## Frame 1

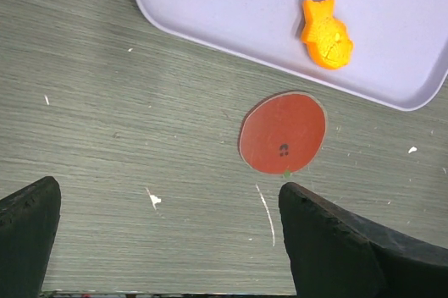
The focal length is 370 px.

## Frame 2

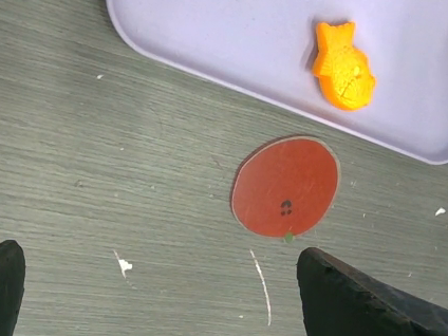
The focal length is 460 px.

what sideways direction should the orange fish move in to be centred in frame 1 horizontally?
left
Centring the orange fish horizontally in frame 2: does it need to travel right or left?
left
